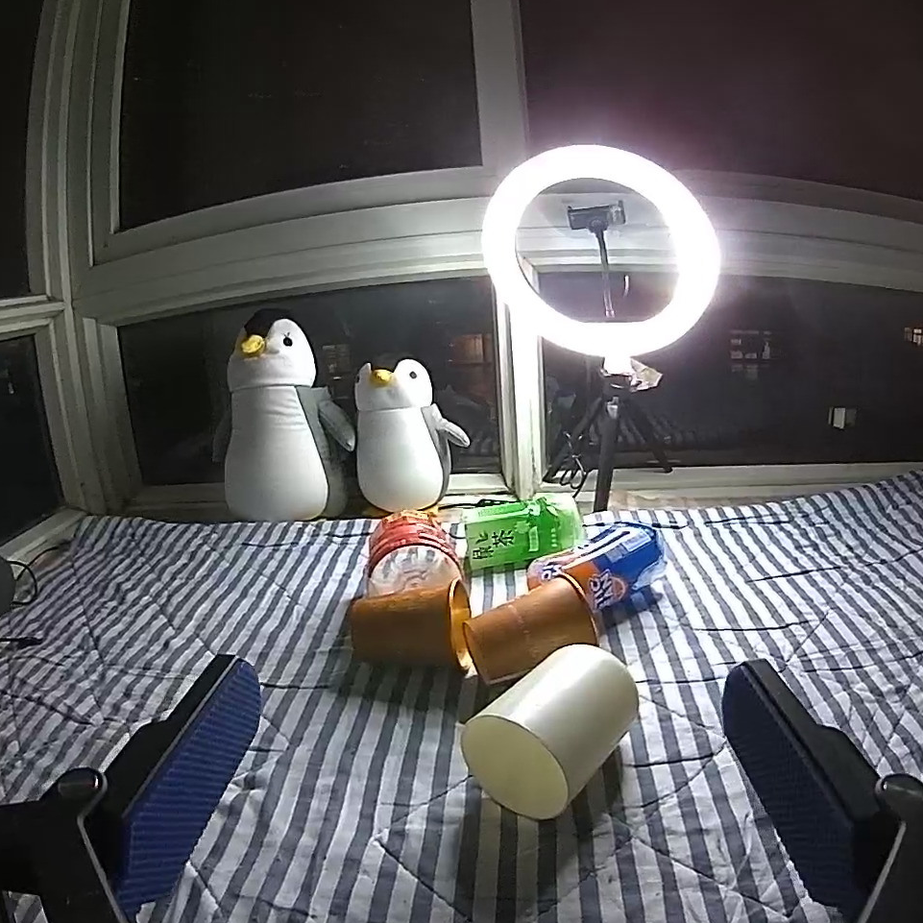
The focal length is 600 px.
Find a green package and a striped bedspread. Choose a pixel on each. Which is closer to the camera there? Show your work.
Green package: pixel (504, 537), depth ≈ 62.3 cm
Striped bedspread: pixel (360, 913), depth ≈ 25.4 cm
Depths: 25.4 < 62.3
Closer to the camera: striped bedspread
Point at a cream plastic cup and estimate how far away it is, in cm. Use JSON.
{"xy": [536, 744], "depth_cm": 29.7}
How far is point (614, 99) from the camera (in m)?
0.694
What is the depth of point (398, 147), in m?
0.729
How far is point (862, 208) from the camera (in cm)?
70.4
